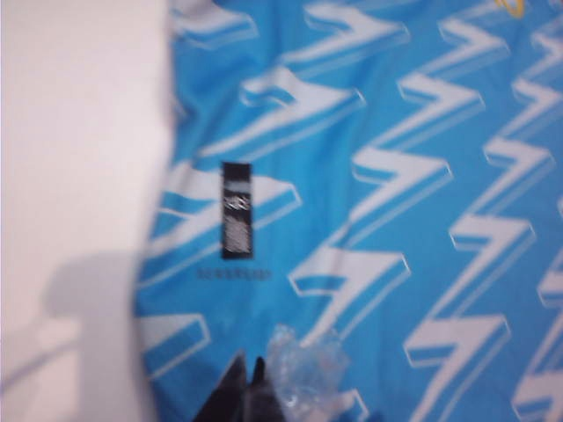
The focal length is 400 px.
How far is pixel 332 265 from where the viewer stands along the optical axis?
0.740 ft

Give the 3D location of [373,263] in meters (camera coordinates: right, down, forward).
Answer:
(0.051, 0.031, 0.241)

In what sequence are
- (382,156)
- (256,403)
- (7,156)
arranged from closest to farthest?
(256,403) → (7,156) → (382,156)

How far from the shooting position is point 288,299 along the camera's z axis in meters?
0.21

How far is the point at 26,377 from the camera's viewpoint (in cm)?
15.2

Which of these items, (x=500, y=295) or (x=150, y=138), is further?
(x=500, y=295)

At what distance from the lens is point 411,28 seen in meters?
0.32

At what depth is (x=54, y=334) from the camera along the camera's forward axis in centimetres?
16.0

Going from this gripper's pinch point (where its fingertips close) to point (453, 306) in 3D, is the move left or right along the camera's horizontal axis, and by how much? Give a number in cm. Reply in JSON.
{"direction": "right", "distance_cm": 11.6}

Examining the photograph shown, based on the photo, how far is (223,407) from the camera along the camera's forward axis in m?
0.08

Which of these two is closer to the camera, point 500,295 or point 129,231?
point 129,231

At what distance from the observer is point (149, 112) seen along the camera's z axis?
0.21m

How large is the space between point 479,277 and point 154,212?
0.720 ft

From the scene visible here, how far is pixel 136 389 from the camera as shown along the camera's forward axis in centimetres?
16.8

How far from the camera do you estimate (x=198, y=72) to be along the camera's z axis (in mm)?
222

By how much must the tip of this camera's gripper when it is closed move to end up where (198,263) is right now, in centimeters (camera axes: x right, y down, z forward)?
(-3.3, -1.4, 9.3)

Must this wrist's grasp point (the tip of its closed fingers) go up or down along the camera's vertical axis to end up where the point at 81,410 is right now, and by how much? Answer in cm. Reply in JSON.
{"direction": "down", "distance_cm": 4.0}

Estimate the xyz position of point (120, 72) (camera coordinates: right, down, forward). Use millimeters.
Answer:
(-86, -72, 206)

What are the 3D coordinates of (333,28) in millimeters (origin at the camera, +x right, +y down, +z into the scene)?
(32, -131, 285)

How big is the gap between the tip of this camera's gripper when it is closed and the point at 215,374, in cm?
9.1

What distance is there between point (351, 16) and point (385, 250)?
176mm

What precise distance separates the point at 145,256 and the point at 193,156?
0.06 metres

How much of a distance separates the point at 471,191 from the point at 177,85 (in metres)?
0.22

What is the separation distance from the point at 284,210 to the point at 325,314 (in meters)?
0.06

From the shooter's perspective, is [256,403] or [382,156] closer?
[256,403]

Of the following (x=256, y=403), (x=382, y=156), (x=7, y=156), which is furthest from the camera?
(x=382, y=156)

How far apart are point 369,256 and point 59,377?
0.17 meters
